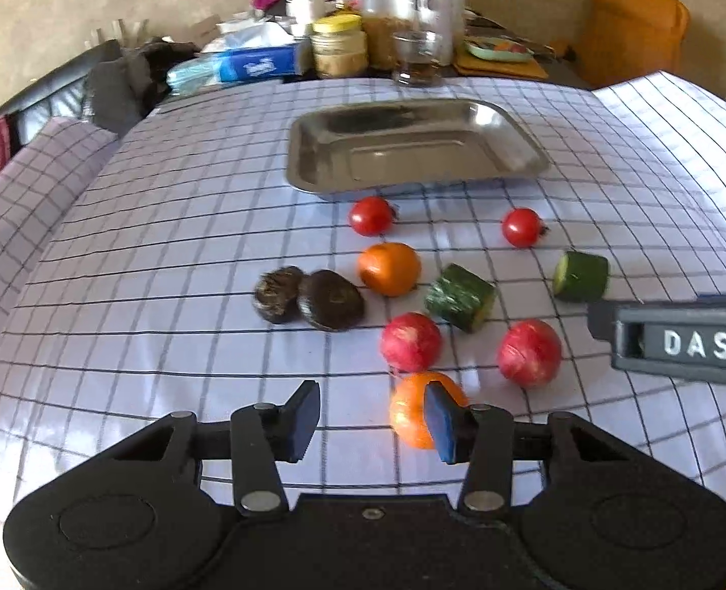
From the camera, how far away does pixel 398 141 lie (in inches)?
16.38

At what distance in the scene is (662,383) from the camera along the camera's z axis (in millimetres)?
205

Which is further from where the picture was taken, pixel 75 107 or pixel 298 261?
pixel 75 107

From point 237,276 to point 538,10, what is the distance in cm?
178.1

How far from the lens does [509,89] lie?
0.532m

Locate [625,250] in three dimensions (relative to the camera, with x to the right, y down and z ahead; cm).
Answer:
(24.2, -4.3, 28.9)

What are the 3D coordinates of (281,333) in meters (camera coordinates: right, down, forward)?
(-0.057, 0.027, 0.259)

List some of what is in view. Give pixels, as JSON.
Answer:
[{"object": "empty steel tray", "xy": [319, 175]}]

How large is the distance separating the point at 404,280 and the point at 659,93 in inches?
25.33

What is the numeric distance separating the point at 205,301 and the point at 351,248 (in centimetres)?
12.5

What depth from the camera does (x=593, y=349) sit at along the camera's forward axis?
23.0 centimetres

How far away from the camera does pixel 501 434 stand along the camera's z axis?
8.2cm

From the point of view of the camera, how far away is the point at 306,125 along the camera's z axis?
405mm

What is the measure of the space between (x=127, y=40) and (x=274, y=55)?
4.837 feet

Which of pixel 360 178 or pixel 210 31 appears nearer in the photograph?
pixel 360 178

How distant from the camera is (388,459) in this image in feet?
0.651

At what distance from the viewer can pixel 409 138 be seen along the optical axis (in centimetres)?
42.1

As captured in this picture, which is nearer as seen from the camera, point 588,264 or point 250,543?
point 250,543
